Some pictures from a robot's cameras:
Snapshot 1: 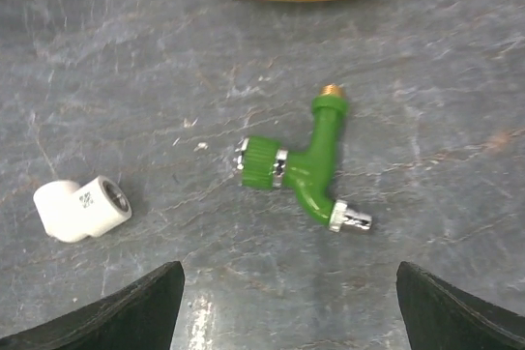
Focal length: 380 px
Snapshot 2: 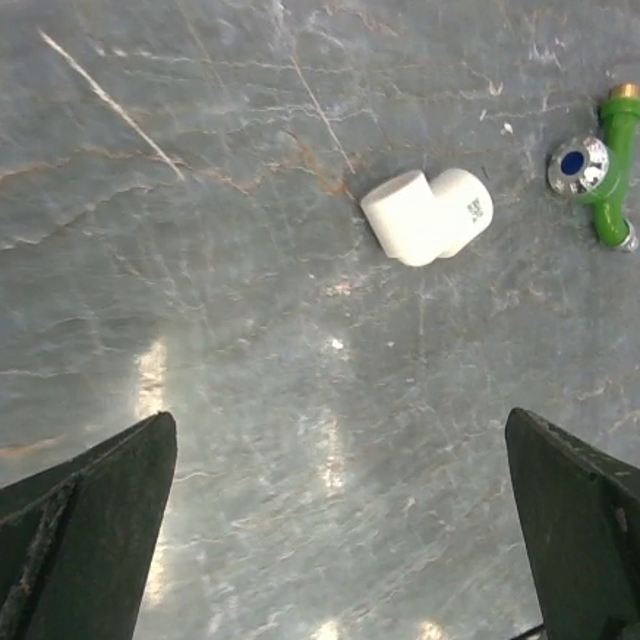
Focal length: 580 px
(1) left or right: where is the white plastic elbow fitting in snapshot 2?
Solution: right
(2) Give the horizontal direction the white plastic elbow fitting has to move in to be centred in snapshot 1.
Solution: right
